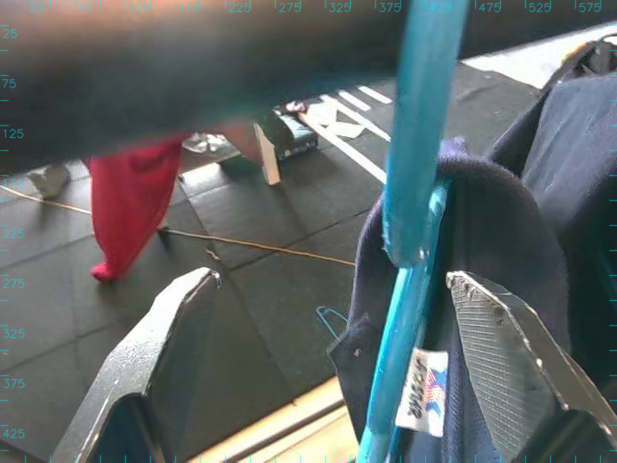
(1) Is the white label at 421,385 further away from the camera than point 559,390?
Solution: Yes
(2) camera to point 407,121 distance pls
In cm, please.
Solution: Approximately 7.1 cm.
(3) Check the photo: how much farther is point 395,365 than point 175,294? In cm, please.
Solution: 3.7 cm more distance.
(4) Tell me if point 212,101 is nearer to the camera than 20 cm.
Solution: Yes
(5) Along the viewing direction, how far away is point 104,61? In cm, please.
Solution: Maybe 6.9 cm.
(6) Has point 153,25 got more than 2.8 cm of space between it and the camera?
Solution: Yes
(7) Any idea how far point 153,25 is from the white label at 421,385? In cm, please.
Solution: ~13.3 cm
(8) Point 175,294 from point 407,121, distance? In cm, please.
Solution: Around 5.9 cm, point to point.
